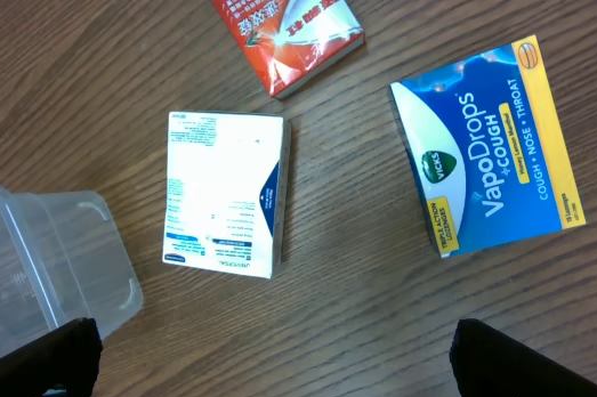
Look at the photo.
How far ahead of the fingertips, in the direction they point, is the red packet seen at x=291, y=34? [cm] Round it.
approx. 18 cm
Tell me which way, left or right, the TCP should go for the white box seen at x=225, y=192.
left
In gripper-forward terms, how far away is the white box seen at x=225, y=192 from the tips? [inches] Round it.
approx. 6 in
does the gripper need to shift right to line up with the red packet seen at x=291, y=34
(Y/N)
Y
